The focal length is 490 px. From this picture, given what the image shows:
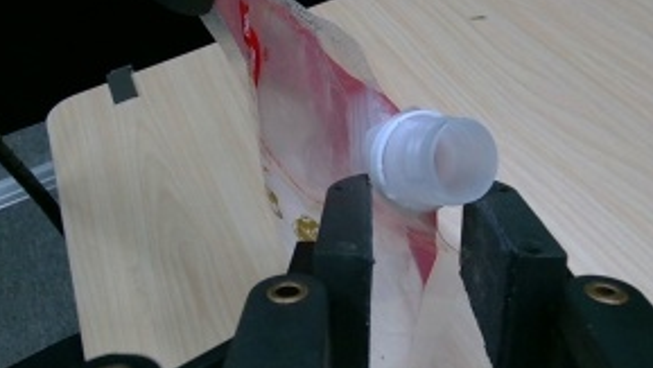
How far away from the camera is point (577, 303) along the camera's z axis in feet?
0.211

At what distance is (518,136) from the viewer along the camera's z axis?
34.5 cm

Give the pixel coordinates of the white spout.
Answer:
(434, 156)

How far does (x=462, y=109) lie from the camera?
37.0 cm

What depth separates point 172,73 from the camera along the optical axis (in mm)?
454

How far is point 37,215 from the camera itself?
119.7cm

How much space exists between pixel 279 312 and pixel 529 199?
0.282 m

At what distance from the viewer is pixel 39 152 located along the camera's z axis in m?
1.303

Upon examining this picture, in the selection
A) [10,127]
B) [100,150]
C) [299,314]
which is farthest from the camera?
[10,127]

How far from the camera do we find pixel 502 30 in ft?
1.387

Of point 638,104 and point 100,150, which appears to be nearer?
point 638,104

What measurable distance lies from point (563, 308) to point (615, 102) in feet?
1.134

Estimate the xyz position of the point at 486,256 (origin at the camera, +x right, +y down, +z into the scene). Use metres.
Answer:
(0.028, 0.013, 0.083)

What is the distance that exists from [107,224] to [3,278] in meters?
0.936

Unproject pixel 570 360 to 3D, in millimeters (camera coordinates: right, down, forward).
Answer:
(36, 26, 69)

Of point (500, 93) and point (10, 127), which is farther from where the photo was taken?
point (10, 127)

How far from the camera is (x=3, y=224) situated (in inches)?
47.16

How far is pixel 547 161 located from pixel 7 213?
126.4 cm
